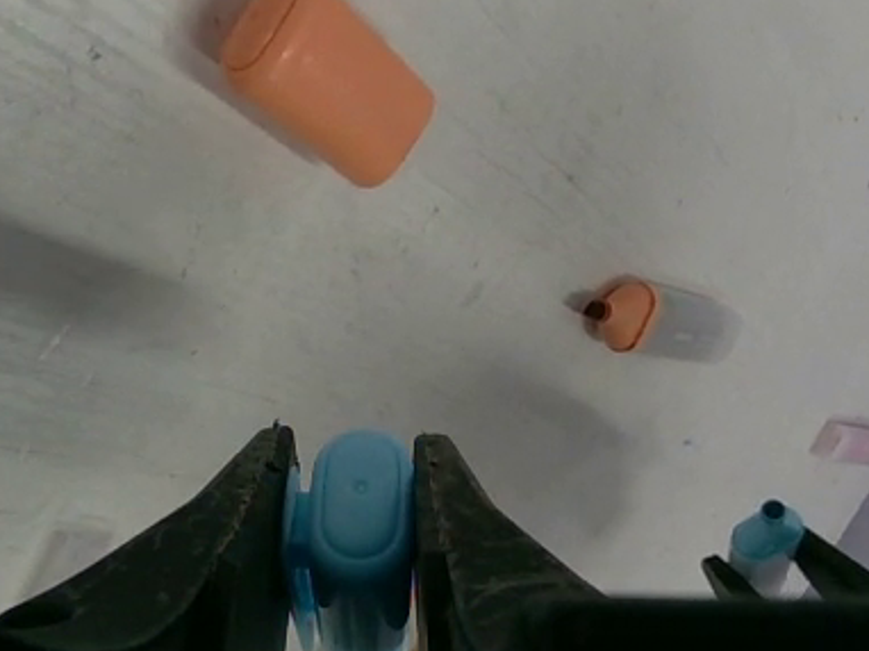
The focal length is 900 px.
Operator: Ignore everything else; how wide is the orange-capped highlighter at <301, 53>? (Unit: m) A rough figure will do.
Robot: 0.02
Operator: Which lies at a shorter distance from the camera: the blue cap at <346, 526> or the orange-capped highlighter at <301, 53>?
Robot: blue cap
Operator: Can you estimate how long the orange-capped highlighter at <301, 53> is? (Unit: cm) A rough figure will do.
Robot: 4
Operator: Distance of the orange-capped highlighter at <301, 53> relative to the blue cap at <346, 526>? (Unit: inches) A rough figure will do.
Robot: 3
